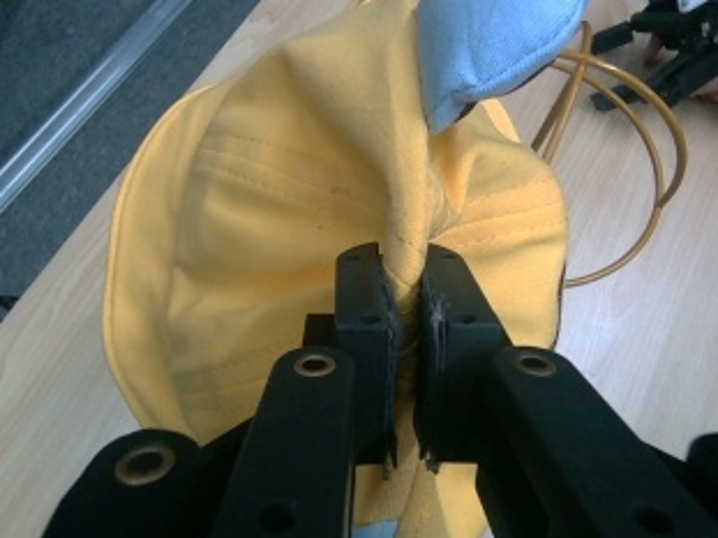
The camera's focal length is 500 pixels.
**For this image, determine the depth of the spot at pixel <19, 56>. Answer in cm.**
127.2 cm

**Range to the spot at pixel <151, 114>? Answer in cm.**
122.5 cm

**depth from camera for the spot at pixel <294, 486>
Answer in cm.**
5.2 cm

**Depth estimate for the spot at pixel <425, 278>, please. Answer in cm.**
9.6 cm

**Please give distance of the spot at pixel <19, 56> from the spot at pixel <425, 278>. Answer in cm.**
157.6 cm

